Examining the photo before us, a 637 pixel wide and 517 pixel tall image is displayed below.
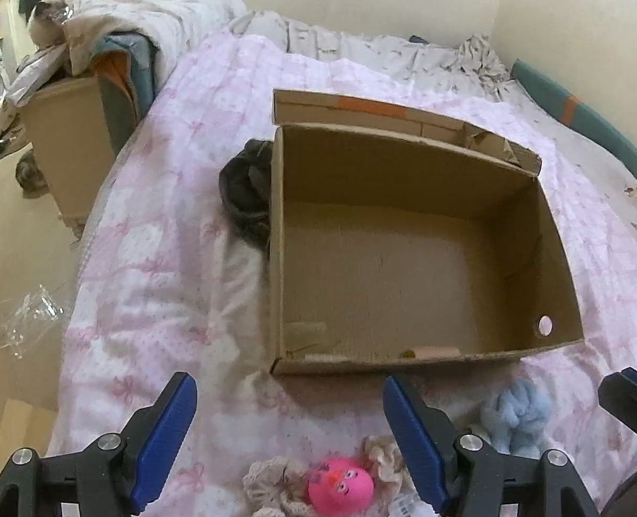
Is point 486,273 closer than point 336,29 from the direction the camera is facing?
Yes

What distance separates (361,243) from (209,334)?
174 millimetres

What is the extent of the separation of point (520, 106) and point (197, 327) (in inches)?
55.68

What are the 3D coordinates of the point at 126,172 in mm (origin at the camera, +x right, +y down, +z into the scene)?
(-255, -123, 376)

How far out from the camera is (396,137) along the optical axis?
264 millimetres

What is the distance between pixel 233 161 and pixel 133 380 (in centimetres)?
25.0

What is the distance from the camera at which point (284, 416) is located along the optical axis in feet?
0.725

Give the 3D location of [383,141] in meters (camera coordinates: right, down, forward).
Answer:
(0.057, -0.102, 0.265)

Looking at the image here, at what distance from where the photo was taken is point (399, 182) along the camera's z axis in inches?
12.51

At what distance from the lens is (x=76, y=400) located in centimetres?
19.8

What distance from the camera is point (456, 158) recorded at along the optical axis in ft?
0.929

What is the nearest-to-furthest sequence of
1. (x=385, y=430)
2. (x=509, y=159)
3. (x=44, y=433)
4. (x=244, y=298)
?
(x=385, y=430), (x=244, y=298), (x=509, y=159), (x=44, y=433)

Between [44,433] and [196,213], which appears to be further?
[44,433]

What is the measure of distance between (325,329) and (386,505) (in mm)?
157

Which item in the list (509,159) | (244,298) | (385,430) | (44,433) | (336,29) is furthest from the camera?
(336,29)

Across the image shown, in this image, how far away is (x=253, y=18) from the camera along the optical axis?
0.840 m

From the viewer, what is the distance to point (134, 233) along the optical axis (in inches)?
12.70

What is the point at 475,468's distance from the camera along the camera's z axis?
0.198ft

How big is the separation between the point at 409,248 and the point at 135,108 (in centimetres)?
45.4

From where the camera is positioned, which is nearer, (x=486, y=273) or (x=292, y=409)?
(x=292, y=409)

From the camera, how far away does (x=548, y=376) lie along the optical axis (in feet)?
0.902

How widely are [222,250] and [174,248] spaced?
0.167 feet

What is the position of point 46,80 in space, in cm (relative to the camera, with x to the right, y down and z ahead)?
(-64.8, -47.0, 50.0)
